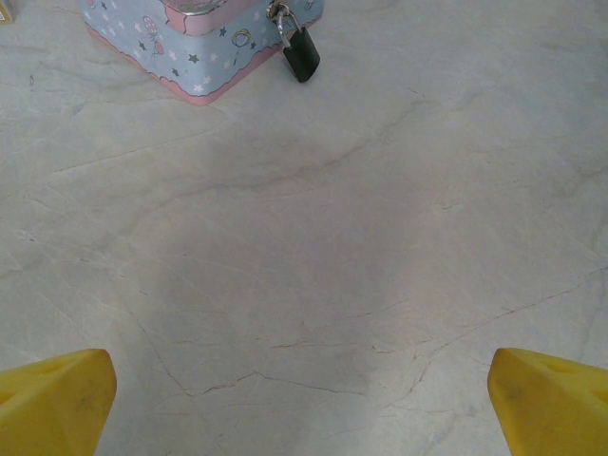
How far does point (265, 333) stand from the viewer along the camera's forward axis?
0.208 meters

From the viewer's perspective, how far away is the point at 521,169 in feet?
0.969

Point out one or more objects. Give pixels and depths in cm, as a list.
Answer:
- tiny black padlock [304,55]: 28.7 cm
- pale blue tin [181,47]: 23.1 cm

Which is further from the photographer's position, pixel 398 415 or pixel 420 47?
pixel 420 47

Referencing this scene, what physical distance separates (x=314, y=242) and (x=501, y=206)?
0.483ft

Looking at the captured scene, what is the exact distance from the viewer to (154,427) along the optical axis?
180mm

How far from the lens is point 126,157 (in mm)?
244

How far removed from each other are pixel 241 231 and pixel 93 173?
0.102m

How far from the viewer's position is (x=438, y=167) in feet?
0.927

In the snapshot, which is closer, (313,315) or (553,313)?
(313,315)

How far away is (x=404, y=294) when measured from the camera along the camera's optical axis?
0.759ft

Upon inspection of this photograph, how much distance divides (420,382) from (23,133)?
290 mm

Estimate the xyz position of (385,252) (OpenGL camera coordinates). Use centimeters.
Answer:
(5.6, -1.5, -24.3)

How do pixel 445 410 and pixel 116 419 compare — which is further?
pixel 445 410

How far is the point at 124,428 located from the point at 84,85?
0.228m

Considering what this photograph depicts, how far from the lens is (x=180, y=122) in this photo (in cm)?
26.4

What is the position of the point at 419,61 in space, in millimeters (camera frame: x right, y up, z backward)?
(110, 153, -336)

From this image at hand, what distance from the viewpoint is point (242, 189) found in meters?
0.247
